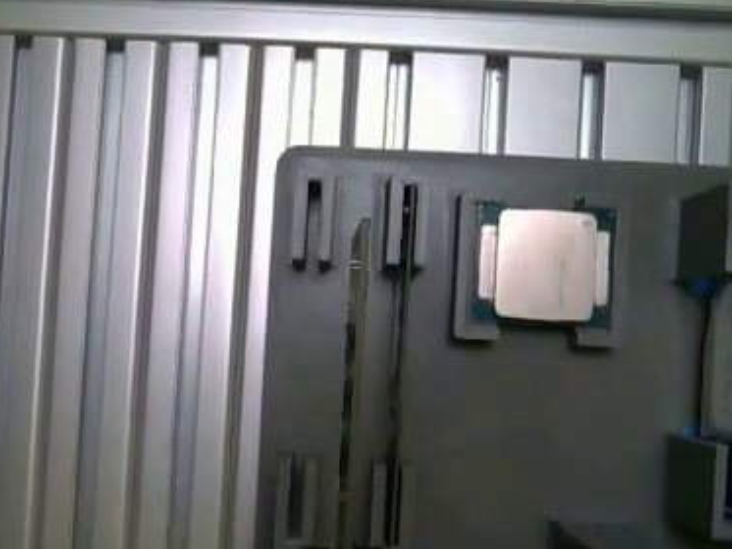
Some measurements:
depth from camera for pixel (687, 467)
Round it.
30 centimeters
Let me know whether pixel (297, 251) is farther from the camera than 20 centimeters. Answer yes or no.
yes
What is the direct line distance between pixel (562, 161) and pixel (207, 126)? Round it.
15 centimeters
